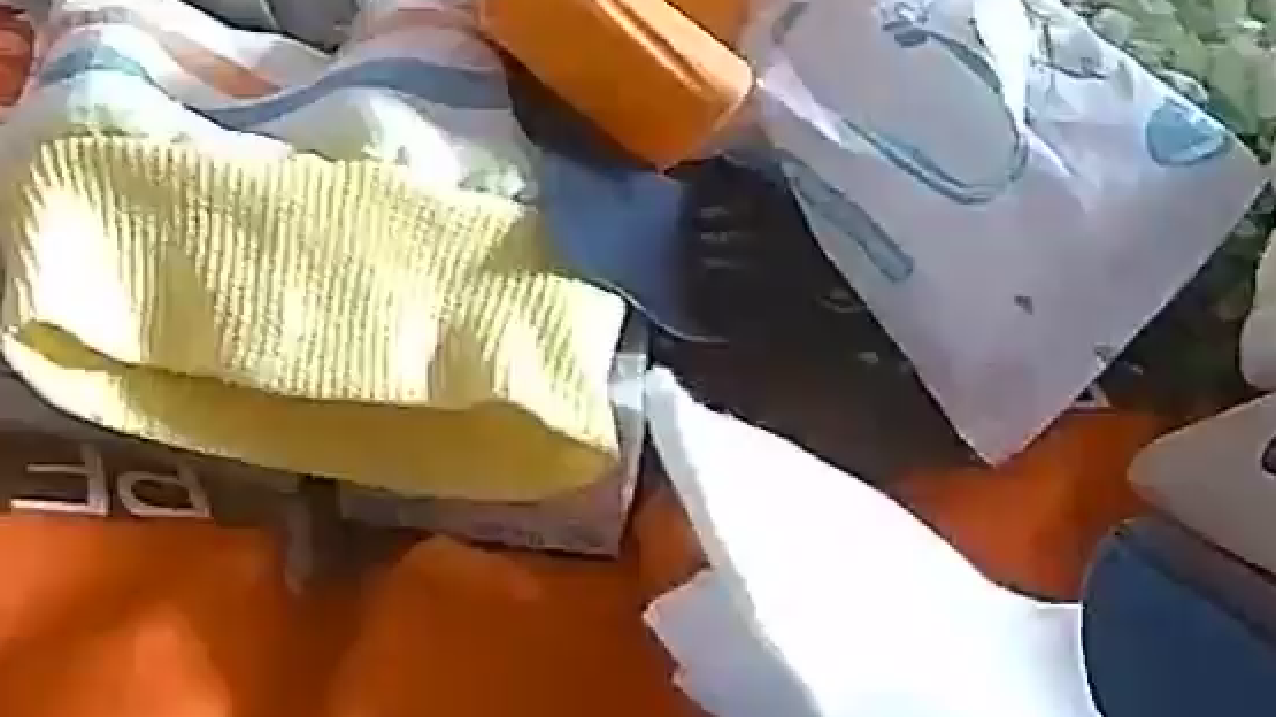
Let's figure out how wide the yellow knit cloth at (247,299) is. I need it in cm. roughly 5.0 cm
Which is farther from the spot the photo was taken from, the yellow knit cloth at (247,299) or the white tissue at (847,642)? The yellow knit cloth, I'd say.
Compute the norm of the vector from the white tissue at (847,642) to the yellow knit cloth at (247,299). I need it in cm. They're about 10.3 cm apart.
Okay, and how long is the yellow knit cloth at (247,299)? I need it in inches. Around 3.8 in, longest side.
